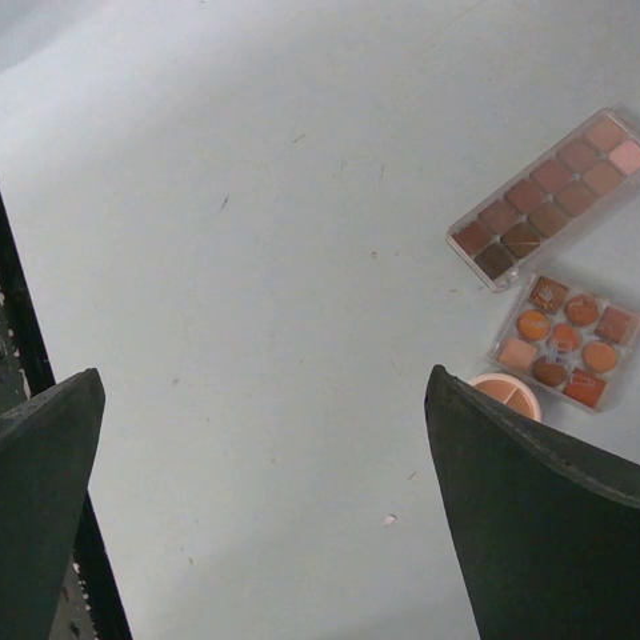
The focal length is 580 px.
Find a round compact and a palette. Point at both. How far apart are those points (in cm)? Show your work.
Round compact: at (500, 380), depth ≈ 33.9 cm
Palette: at (535, 214), depth ≈ 36.5 cm
Difference across the image ≈ 10.8 cm
Depth difference = 36.5 − 33.9 = 2.6 cm
Straight-line distance = √(difference across the image² + depth difference²) = √(10.8² + 2.6²) = 11.1 cm
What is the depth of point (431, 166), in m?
0.390
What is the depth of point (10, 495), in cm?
9.5
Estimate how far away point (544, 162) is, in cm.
37.0
